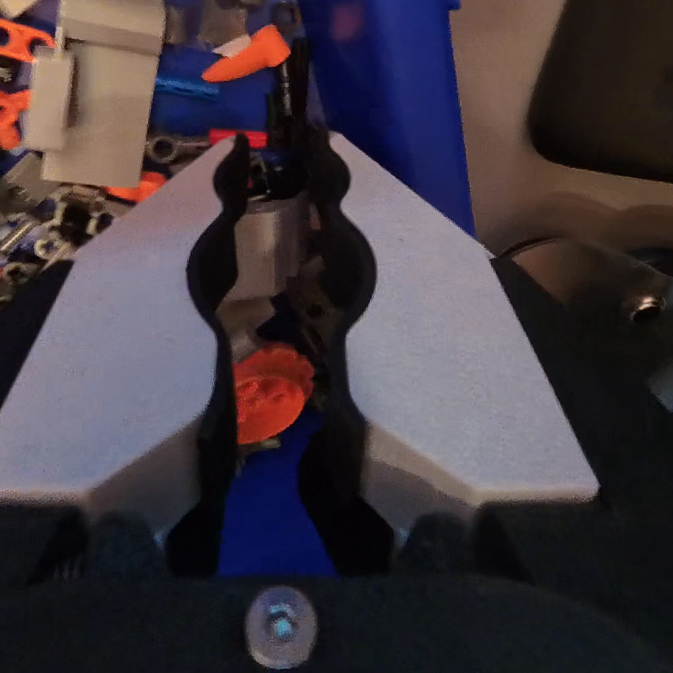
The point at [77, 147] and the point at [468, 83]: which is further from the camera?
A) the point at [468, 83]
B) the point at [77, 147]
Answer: A
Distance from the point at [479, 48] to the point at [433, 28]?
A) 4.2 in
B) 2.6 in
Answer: B
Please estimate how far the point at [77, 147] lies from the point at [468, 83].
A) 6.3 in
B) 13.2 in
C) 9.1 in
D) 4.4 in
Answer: D
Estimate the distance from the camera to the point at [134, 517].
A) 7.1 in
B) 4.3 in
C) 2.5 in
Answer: C
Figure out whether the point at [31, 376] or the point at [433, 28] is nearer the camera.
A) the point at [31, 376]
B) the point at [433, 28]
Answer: A
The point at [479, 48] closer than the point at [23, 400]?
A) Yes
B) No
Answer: B
